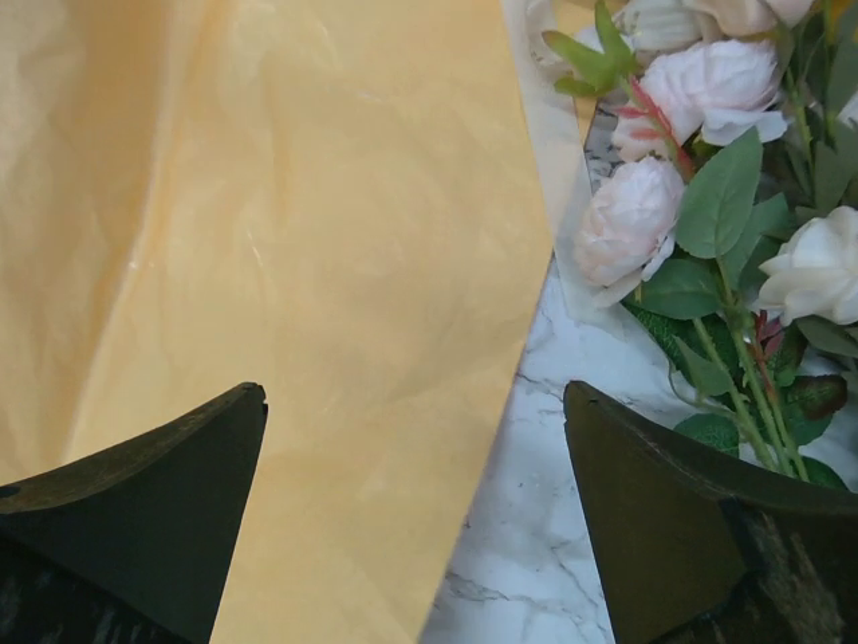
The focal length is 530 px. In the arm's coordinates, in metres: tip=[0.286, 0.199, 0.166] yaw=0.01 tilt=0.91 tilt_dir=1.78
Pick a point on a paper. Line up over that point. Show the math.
Paper: pixel (275, 193)
Spot straight below the gripper: (488, 364)
Offset right in the image ~ -0.128 m
Offset up in the image ~ 0.103 m
Image right, in the arm's axes = (cos(yaw), sin(yaw)) = (cos(0.01), sin(0.01)) = (1.000, 0.010)
Image up, in the arm's axes = (-sin(yaw), cos(yaw)) = (-0.010, 1.000)
Move = offset right * image right + offset up * image up = -0.128 * (1.000, 0.010) + 0.103 * (-0.010, 1.000) = (-0.129, 0.102) m
Goal = tip + move = (0.286, 0.199) + (-0.129, 0.102) = (0.157, 0.301) m
Distance to move = sqrt((-0.129)**2 + 0.102**2) = 0.164 m
Already lined up (within 0.02 m)? 0.164 >= 0.02, so no
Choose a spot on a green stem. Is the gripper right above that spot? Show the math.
Green stem: pixel (746, 423)
Spot straight below the gripper: (488, 364)
Offset right in the image ~ 0.124 m
Offset up in the image ~ -0.025 m
Image right, in the arm's axes = (cos(yaw), sin(yaw)) = (cos(0.01), sin(0.01)) = (1.000, 0.010)
Image up, in the arm's axes = (-sin(yaw), cos(yaw)) = (-0.010, 1.000)
Move = offset right * image right + offset up * image up = 0.124 * (1.000, 0.010) + (-0.025) * (-0.010, 1.000) = (0.124, -0.024) m
Goal = tip + move = (0.286, 0.199) + (0.124, -0.024) = (0.410, 0.175) m
Distance to move = sqrt(0.124**2 + (-0.024)**2) = 0.126 m
Lined up (within 0.02 m)? 0.126 >= 0.02, so no
